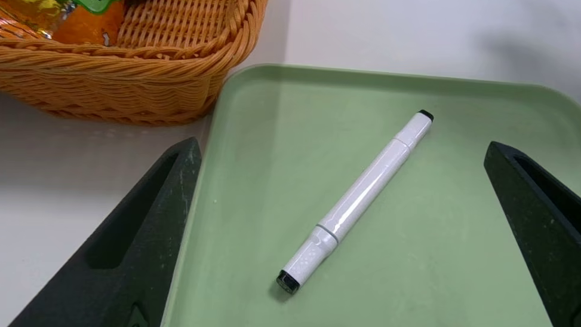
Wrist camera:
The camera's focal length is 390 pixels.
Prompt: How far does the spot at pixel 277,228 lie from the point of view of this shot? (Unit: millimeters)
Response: 229 mm

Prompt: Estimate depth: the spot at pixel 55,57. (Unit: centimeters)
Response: 18.5 cm

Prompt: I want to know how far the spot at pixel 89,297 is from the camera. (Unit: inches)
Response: 2.7 in

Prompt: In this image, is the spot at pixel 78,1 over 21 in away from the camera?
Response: no

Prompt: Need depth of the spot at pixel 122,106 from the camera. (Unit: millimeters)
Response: 243 mm

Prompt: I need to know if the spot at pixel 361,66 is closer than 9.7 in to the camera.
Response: no

